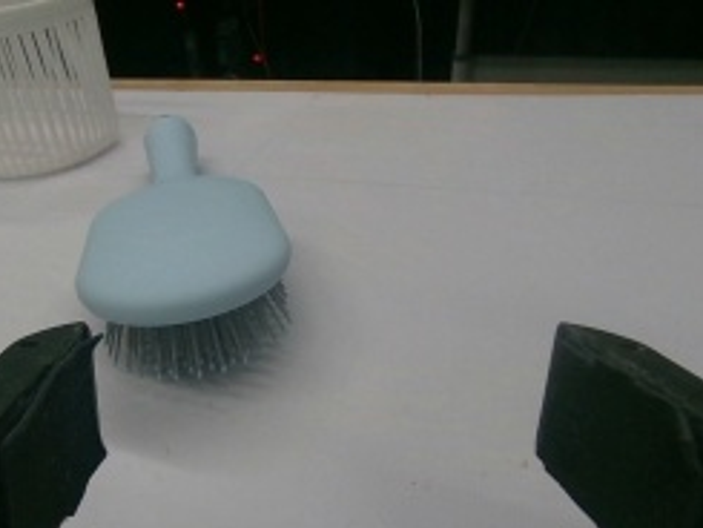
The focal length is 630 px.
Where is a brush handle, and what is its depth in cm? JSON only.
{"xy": [170, 139], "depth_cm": 32.8}
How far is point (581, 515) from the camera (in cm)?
16.2
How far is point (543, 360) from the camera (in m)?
0.210
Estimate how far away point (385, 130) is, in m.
0.384
